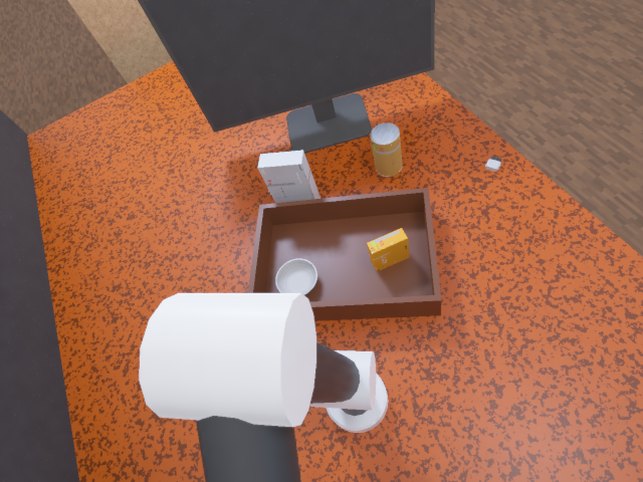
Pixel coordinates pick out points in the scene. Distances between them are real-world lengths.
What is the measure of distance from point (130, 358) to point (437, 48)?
1987mm

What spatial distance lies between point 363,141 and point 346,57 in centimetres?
21.0

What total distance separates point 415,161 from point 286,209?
13.42 inches

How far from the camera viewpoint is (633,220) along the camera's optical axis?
1505 mm

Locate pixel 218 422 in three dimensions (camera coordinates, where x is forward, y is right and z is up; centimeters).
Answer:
(27.6, -6.5, -11.5)

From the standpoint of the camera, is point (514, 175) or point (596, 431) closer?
point (596, 431)

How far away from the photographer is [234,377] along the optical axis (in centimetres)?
25.9

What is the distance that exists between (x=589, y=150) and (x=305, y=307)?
177.4 cm

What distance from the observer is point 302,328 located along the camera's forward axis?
300 millimetres

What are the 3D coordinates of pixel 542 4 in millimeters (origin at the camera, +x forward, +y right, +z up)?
(2175, 1099, 1179)

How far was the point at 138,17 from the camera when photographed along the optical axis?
154.4cm

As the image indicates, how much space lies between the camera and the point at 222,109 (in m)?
1.101

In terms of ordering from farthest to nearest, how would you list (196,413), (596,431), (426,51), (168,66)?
1. (168,66)
2. (426,51)
3. (596,431)
4. (196,413)

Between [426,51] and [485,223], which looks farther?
[426,51]

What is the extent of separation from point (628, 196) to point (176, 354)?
5.778 ft

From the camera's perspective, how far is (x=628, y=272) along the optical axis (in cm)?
82.5

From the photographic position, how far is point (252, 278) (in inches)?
35.75

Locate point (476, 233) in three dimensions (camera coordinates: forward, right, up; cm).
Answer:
(93.5, 33.2, 1.6)

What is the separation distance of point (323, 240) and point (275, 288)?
155 millimetres

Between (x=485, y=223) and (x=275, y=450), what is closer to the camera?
(x=275, y=450)

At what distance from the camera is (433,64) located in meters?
1.088

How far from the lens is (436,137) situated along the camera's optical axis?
1095mm

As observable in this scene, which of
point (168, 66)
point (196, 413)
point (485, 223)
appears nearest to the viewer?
point (196, 413)
